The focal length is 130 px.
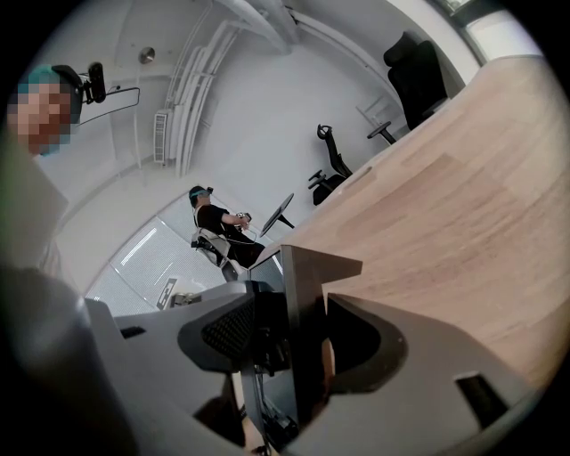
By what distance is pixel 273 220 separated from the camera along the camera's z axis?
5.379 ft

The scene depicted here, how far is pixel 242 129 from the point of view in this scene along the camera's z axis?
69.33 inches

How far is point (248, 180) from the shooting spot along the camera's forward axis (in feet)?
7.41

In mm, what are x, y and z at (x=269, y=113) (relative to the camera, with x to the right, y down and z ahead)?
(-256, -1596, 1541)

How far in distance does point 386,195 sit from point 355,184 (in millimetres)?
144

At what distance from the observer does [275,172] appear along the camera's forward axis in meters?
2.04

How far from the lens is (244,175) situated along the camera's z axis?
2.22m

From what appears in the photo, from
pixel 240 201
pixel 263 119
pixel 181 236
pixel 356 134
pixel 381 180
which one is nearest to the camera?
pixel 381 180

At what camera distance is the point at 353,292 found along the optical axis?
0.15 m

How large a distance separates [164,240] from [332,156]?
262.8 centimetres

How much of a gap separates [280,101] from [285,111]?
0.16 metres

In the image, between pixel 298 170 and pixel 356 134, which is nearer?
pixel 356 134

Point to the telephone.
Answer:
(303, 293)

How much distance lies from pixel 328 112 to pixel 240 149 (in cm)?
143.4

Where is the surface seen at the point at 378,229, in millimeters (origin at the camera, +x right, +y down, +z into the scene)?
(135, 2, 181)

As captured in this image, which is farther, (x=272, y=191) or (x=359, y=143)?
(x=272, y=191)

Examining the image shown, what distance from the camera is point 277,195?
2275 mm

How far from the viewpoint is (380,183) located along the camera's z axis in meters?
0.24
